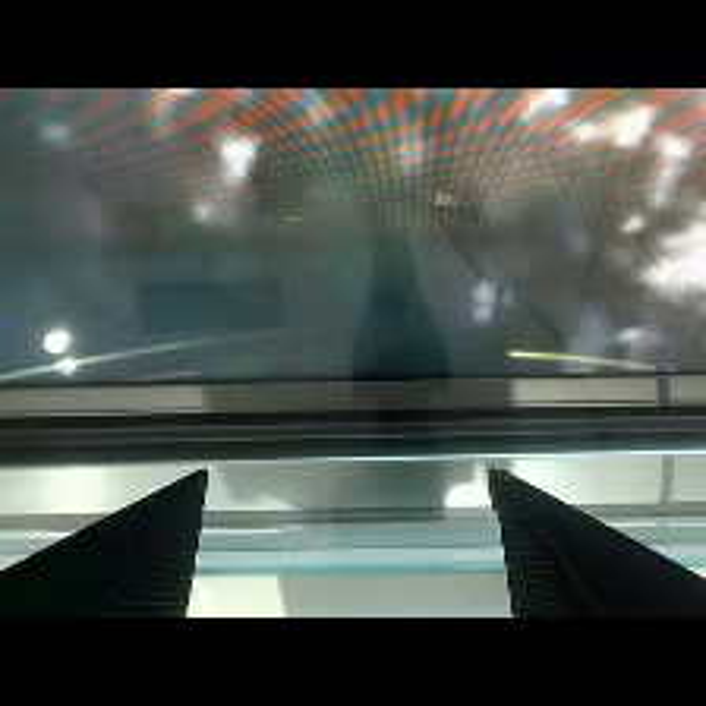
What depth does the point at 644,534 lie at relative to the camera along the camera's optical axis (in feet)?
0.983

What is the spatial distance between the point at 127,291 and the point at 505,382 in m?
0.138

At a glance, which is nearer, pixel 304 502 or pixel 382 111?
pixel 382 111

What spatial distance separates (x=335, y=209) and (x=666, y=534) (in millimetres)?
184

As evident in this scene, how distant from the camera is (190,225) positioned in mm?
250

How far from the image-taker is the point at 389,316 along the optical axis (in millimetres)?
262

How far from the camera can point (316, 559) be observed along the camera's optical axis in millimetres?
318

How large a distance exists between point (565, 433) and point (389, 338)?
0.076m

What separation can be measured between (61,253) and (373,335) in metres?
0.111

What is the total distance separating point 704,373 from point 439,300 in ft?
0.323

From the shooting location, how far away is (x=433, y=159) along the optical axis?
234 mm

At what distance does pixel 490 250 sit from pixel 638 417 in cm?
8.7

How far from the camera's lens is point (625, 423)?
27.7 centimetres

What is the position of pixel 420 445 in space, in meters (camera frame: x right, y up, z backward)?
(0.035, -0.031, -0.288)

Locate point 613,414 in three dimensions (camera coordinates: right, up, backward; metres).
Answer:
(0.103, -0.018, -0.276)

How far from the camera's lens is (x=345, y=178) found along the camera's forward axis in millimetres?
239

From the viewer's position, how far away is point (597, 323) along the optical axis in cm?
25.8

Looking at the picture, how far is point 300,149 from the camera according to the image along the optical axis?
235mm

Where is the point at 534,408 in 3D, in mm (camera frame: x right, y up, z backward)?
(75, -16, -277)
